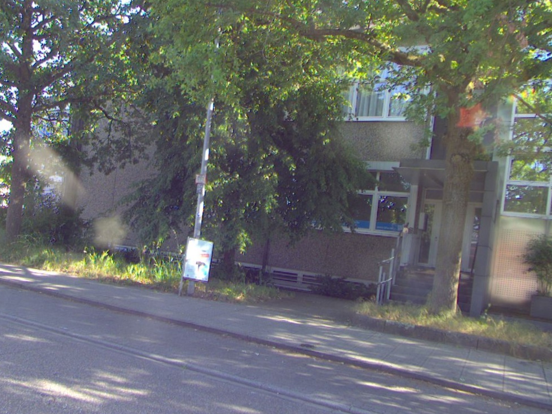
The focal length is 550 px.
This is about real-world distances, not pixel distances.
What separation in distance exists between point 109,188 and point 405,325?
16.8 meters

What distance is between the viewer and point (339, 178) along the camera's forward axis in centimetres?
1529

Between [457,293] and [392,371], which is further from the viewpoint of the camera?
[457,293]

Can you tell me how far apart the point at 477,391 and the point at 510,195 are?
14520 mm

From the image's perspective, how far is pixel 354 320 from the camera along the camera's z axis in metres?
11.0

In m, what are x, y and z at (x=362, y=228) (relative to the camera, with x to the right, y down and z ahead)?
(2.91, 0.73, 20.03)

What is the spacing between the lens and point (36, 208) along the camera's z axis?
56.8 feet

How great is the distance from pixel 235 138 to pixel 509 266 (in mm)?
9427

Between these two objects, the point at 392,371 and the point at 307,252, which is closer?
the point at 392,371

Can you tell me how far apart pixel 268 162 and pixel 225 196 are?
143cm

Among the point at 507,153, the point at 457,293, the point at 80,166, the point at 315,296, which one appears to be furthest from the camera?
the point at 80,166

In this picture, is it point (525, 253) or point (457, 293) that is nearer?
point (457, 293)

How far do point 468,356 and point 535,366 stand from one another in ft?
3.04

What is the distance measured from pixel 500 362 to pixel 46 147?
1761 cm

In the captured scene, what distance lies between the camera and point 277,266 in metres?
20.9

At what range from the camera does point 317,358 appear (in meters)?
8.13

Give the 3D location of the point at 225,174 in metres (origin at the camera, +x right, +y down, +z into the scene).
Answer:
(-1.33, -0.80, 14.27)

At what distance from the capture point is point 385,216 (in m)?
23.1

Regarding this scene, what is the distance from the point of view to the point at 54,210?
16.9m

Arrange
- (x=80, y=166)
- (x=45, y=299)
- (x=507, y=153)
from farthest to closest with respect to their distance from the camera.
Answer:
(x=80, y=166)
(x=507, y=153)
(x=45, y=299)

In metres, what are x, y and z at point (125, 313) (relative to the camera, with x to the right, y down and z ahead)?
(-2.62, 1.81, 9.37)

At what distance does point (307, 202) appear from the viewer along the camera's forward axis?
50.6ft

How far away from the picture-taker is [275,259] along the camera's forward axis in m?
20.8
